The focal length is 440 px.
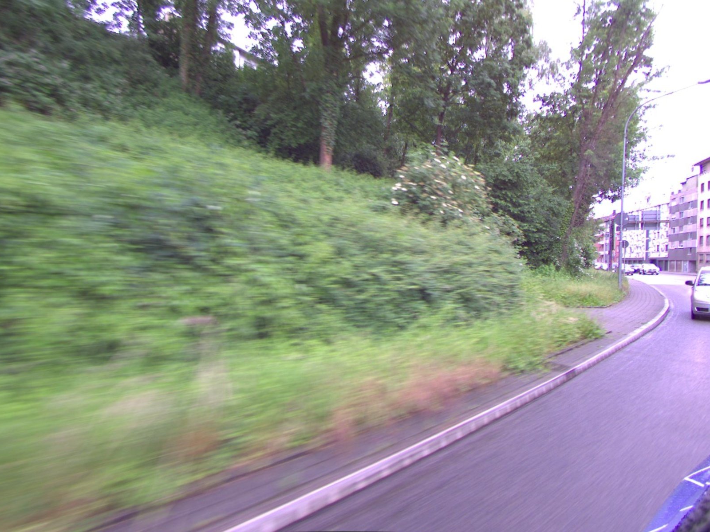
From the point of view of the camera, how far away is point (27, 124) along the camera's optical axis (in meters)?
5.24

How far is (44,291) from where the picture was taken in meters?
3.59

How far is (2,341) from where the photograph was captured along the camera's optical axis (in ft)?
10.8

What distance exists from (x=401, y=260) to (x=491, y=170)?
56.2 ft

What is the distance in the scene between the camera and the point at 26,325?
313 cm

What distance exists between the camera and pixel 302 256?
20.4 ft

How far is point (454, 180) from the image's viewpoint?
14.0 meters

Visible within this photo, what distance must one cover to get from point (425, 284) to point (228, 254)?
2826mm

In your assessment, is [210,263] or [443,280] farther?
[443,280]

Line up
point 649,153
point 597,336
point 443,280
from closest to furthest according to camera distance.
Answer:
point 443,280
point 597,336
point 649,153

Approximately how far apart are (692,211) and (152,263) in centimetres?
9855

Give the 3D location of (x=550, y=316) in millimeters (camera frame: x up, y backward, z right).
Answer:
(-793, -7336, 3225)

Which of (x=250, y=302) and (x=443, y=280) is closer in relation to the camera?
(x=250, y=302)

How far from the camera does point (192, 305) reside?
13.6 feet

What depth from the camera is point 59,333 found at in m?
3.58

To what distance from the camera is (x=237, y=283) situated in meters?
4.74

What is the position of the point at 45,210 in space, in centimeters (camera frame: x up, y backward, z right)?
(49, -396, -283)

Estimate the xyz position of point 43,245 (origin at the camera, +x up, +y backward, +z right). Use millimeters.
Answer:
(170, -3799, -2734)

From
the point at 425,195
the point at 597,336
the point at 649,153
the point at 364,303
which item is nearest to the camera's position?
the point at 364,303

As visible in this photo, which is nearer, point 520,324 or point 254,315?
point 254,315

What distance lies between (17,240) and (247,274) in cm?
206

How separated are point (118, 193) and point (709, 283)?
15.6 meters

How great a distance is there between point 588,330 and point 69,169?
879cm
